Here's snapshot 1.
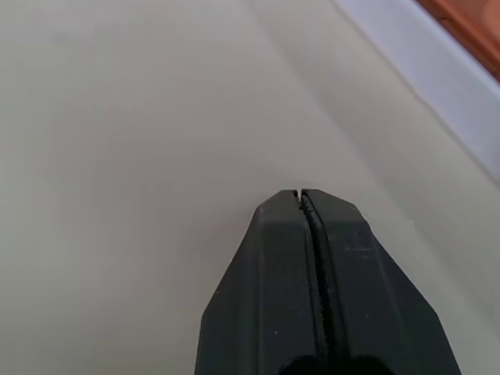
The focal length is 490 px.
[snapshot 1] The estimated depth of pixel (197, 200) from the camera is 11 centimetres.
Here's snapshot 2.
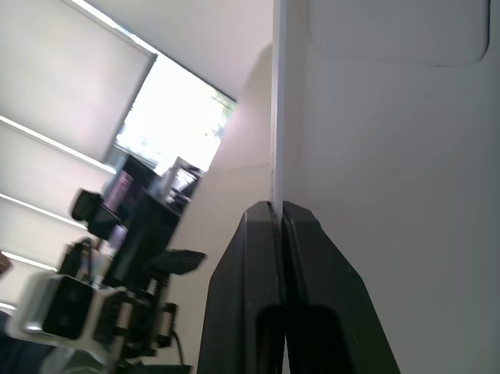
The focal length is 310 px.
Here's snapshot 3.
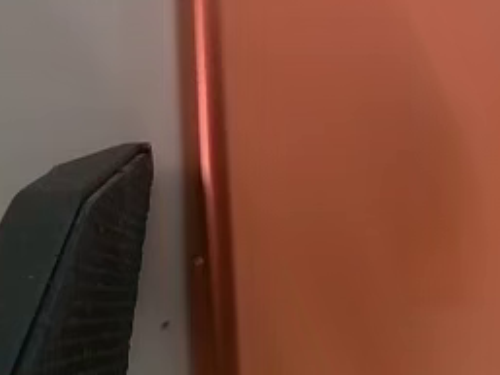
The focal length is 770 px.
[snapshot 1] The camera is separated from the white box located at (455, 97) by 11 centimetres.
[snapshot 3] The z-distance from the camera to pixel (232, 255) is 10 centimetres.
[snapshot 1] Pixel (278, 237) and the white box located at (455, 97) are 7 centimetres apart.
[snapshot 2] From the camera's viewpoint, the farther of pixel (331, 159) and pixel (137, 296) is pixel (137, 296).
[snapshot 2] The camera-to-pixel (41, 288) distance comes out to 22 centimetres.
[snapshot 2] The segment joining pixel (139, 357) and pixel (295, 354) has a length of 23 centimetres.
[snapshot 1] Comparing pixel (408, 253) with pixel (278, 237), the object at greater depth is pixel (408, 253).
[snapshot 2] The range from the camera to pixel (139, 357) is 25 centimetres.
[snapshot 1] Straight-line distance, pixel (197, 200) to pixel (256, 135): 2 centimetres.
